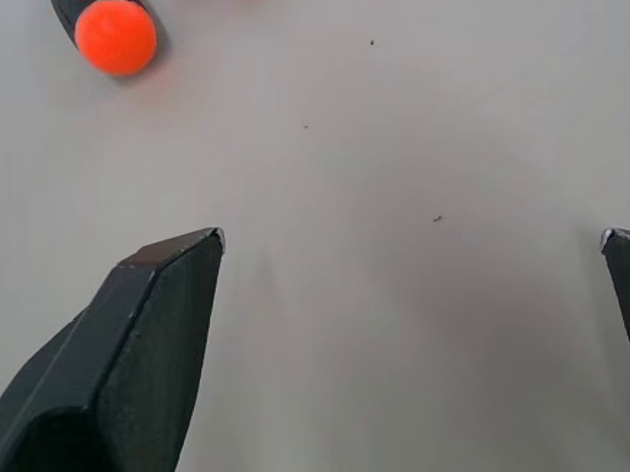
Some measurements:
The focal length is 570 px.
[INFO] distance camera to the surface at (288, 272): 11.9cm.
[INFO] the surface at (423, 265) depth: 11.2cm.
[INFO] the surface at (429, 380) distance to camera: 10.2cm.
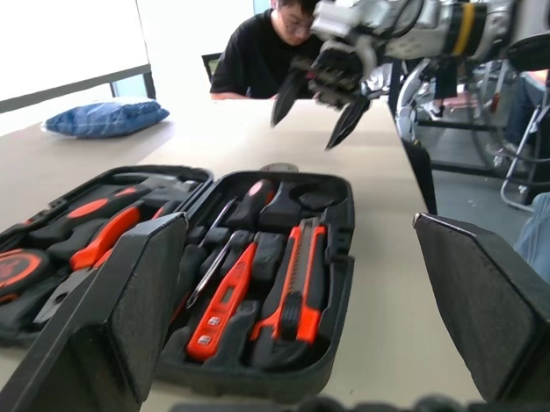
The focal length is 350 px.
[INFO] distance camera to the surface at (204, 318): 20.5cm.
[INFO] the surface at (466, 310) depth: 7.6cm.
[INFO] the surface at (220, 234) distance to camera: 28.4cm.
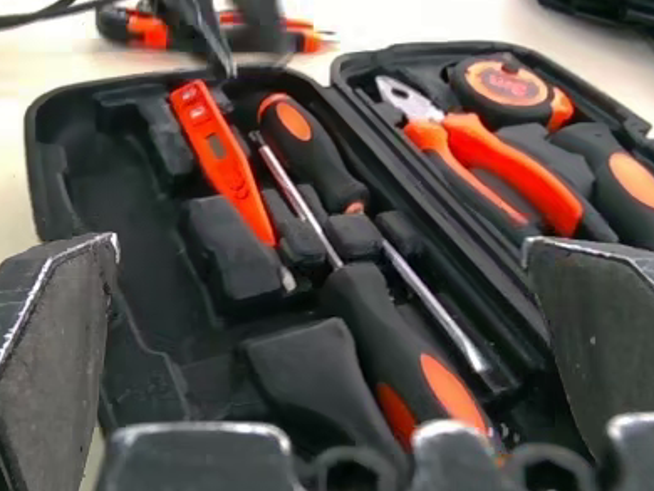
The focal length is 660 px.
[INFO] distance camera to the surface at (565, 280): 9.3cm.
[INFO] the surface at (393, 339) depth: 21.4cm.
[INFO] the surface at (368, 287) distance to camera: 23.0cm.
